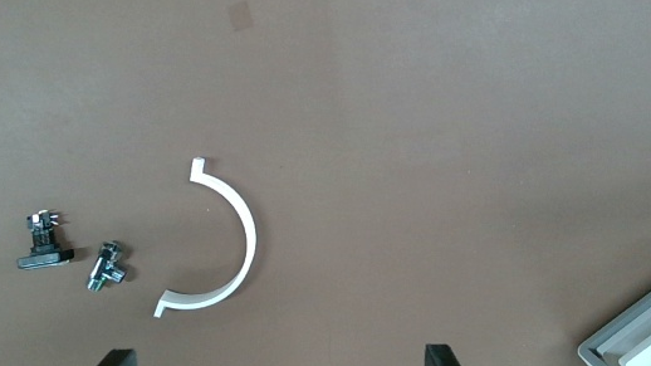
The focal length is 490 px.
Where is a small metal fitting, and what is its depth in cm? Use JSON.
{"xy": [107, 268], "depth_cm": 56.8}
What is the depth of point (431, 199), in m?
0.569
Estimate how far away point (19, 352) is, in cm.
59.8
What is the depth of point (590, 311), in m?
0.585
